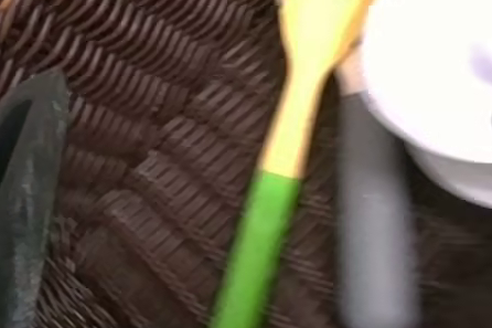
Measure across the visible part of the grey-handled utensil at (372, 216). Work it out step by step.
Actual span ≈ 2.6 cm
Edge pixels: (336, 217), (413, 216)
Span in pixels = √((413 − 336)² + (217 − 216)²) = 77 px
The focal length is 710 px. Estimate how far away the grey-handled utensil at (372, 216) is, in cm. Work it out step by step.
Depth = focal length × actual span ÷ span in pixels = 710 × 2.6 ÷ 77 = 24.0 cm
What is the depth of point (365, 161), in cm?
24.5
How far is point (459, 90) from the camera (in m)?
0.21
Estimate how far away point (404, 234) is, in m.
0.24
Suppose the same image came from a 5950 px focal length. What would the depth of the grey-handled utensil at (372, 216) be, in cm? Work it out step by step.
Depth = focal length × actual span ÷ span in pixels = 5950 × 2.6 ÷ 77 = 200.9 cm
